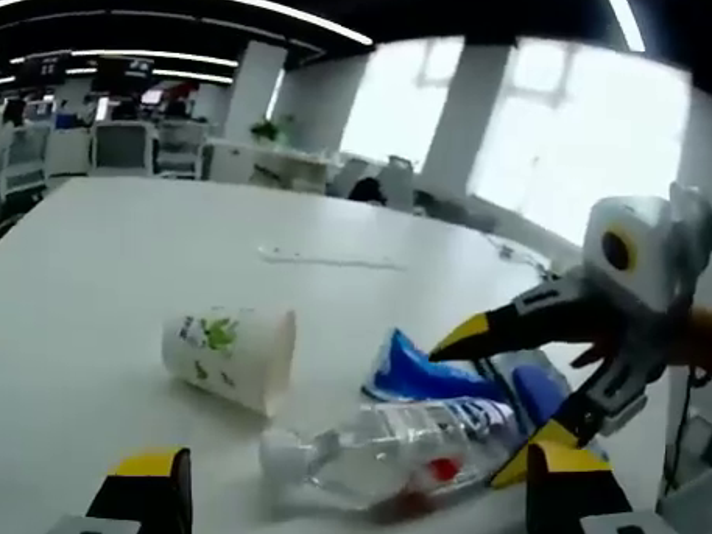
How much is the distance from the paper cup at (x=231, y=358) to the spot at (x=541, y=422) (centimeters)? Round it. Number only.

25

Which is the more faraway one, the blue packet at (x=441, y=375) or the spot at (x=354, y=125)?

spot at (x=354, y=125)

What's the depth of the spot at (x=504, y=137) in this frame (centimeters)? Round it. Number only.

264

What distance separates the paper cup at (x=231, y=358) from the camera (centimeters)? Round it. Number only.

18

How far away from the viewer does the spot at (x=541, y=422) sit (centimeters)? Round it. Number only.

22

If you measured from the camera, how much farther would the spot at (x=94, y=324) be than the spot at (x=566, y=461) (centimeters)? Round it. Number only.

15

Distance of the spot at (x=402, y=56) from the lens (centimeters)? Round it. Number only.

367

